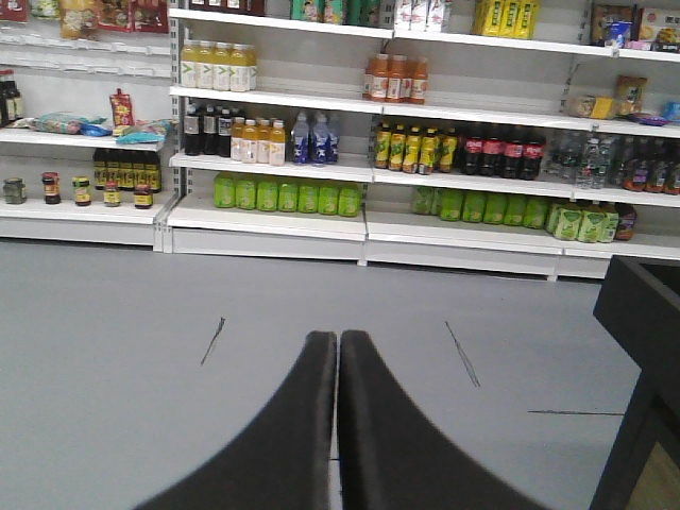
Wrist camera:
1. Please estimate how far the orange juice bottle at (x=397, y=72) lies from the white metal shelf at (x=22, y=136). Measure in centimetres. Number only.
163.0
